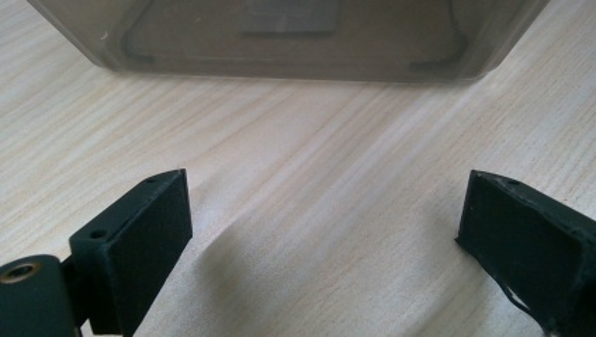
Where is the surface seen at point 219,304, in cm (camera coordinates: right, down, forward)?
(-2.5, 4.3, 9.8)

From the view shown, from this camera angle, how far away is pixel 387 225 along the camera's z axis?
10.5cm

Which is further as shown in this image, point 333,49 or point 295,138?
point 333,49

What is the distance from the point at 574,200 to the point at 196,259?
131mm

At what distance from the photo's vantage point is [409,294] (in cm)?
9.4

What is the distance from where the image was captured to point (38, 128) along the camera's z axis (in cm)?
14.2

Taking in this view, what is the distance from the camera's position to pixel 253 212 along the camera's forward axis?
0.11 meters

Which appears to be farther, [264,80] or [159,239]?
[264,80]

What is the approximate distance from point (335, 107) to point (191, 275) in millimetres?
86

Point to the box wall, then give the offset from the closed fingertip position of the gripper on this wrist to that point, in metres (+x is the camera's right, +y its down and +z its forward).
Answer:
(281, 42), offset (-0.018, -0.071, 0.040)

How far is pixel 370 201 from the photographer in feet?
0.36

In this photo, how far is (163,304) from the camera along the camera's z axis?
9.9 cm

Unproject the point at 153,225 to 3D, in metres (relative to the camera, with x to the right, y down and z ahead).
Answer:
(-0.035, 0.014, 0.073)

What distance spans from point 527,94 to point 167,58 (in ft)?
0.55

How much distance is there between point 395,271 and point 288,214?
4.0 centimetres

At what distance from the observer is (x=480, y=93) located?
0.417 ft

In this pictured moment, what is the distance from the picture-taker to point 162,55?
0.510 ft

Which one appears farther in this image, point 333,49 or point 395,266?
point 333,49
